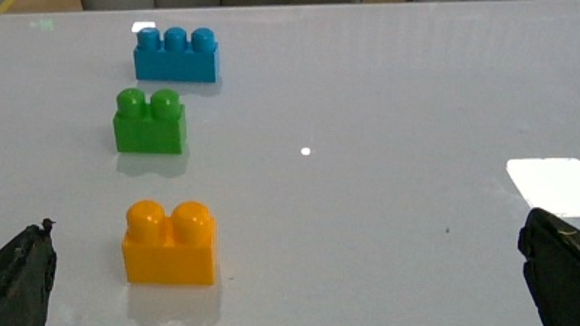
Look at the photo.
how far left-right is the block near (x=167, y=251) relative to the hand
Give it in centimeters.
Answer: left by 5
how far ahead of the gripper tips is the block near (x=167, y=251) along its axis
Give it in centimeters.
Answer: 22
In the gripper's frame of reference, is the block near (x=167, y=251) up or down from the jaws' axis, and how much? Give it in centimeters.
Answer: down by 23
